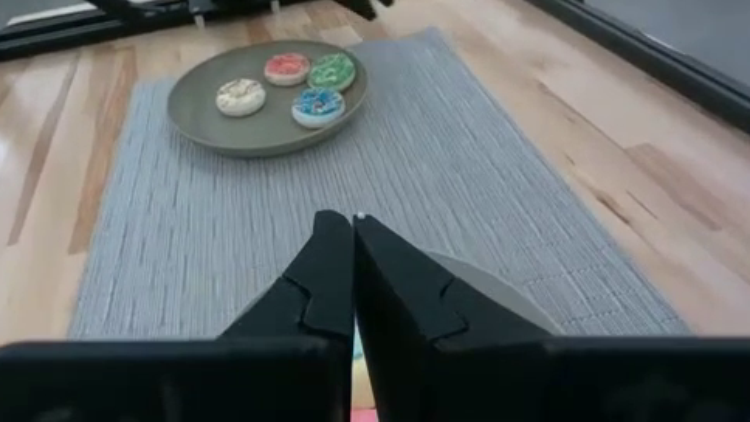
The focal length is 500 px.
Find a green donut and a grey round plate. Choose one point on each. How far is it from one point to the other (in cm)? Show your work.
Green donut: at (333, 70), depth: about 50.4 cm
Grey round plate: at (264, 134), depth: about 46.3 cm
Offset across the image: about 9.3 cm
Depth offset = 50.4 - 46.3 = 4.1 cm
Straight-line distance = sqrt(offset across the image^2 + depth offset^2) = sqrt(9.3^2 + 4.1^2) = 10.2 cm
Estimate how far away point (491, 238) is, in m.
0.342
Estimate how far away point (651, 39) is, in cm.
49.5
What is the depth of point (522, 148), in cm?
41.3
